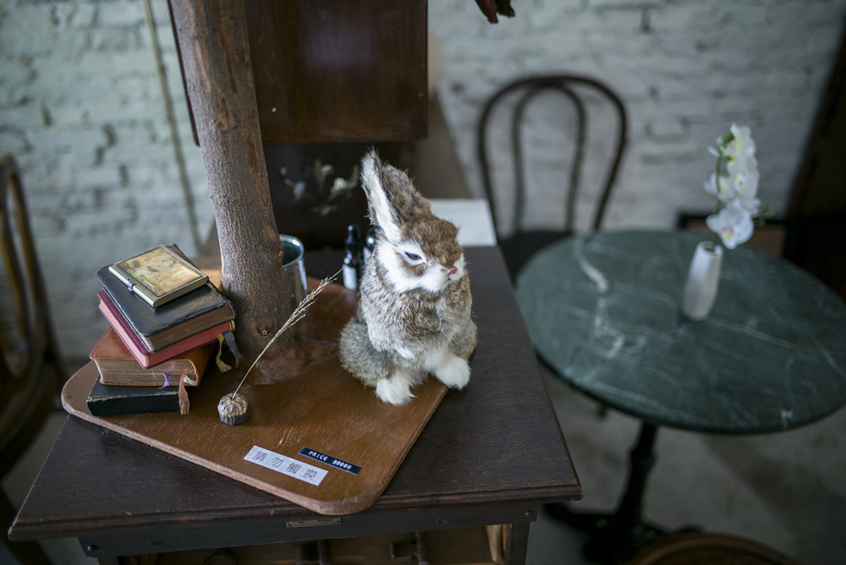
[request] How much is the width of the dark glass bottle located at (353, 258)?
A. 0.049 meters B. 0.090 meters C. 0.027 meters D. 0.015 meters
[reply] C. 0.027 meters
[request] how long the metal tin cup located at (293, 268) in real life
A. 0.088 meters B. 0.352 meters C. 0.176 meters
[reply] A. 0.088 meters
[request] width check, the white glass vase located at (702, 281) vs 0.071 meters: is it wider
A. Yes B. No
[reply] B. No
